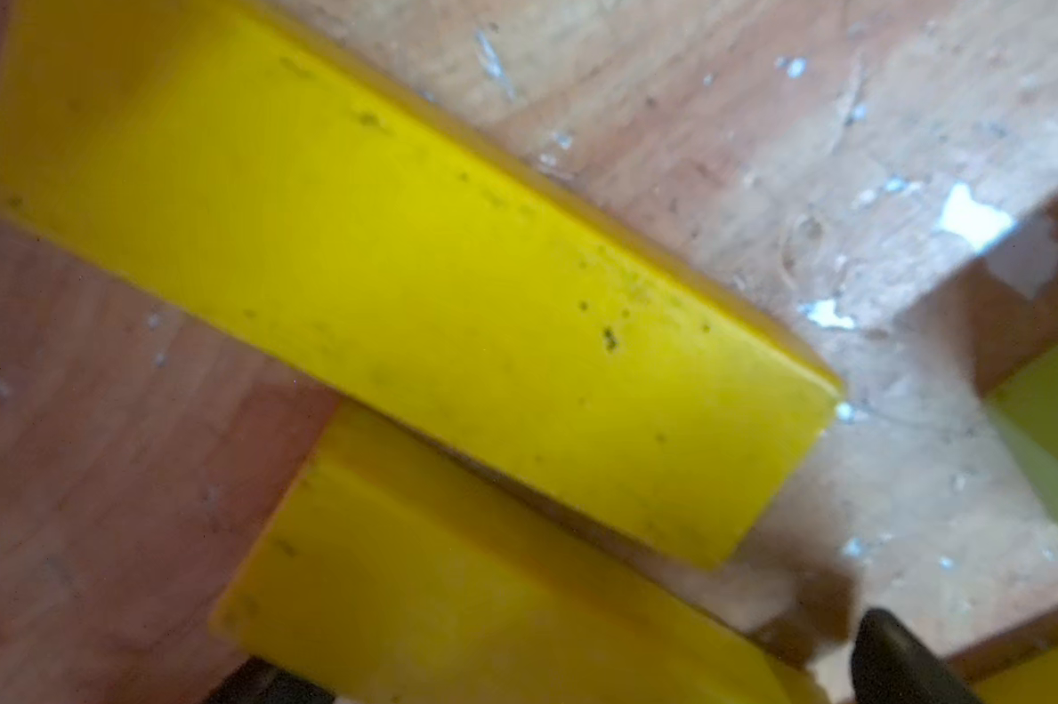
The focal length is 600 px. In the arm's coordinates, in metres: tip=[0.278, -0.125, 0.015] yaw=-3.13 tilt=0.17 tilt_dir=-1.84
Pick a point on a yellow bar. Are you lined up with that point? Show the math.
Yellow bar: at (195, 143)
Going straight down, the gripper lands at: (586, 640)
Offset right in the image: about -0.039 m
Offset up in the image: about 0.073 m
Image right, in the arm's axes = (cos(yaw), sin(yaw)) = (cos(-3.13), sin(-3.13)) = (-1.000, -0.012)
Image up, in the arm's axes = (-sin(yaw), cos(yaw)) = (0.012, -1.000)
Move = offset right * image right + offset up * image up = -0.039 * (-1.000, -0.012) + 0.073 * (0.012, -1.000) = (0.040, -0.073) m
Goal = tip + move = (0.278, -0.125) + (0.040, -0.073) = (0.318, -0.198) m
Length of the move = sqrt(0.040^2 + (-0.073)^2) = 0.083 m
Lined up (within 0.02 m)? 0.083 >= 0.02, so no
